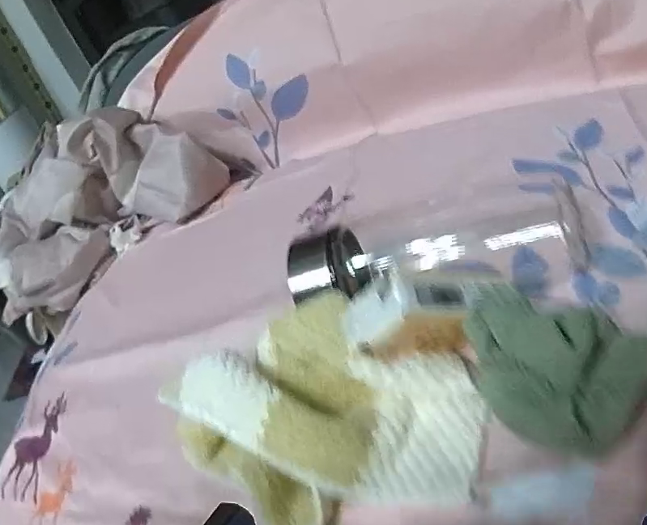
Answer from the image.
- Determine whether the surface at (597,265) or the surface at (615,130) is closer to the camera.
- The surface at (597,265)
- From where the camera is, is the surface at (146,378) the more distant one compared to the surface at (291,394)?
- Yes
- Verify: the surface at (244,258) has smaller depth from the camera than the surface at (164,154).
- Yes
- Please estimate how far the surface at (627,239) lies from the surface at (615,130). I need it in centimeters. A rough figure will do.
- About 13 cm
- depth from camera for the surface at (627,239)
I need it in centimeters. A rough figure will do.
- About 27 cm
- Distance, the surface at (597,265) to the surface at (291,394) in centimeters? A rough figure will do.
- About 19 cm
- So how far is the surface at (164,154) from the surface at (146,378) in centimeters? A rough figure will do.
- About 27 cm
